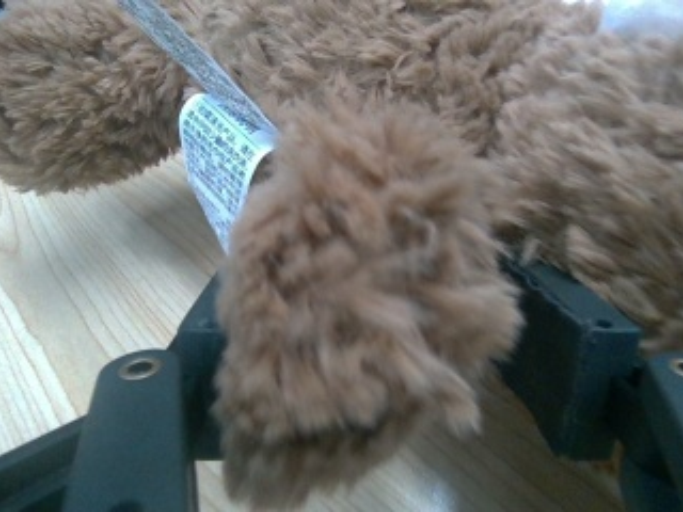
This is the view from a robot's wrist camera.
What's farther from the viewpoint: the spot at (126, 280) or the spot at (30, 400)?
The spot at (126, 280).

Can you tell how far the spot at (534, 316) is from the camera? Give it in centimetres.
7.9 centimeters.

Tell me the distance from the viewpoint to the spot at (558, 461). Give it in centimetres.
13.2 centimeters.

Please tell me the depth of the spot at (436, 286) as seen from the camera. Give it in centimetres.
7.2 centimeters.

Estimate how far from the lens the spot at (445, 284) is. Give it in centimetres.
7.2 centimeters.

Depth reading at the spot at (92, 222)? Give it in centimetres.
24.0 centimeters.

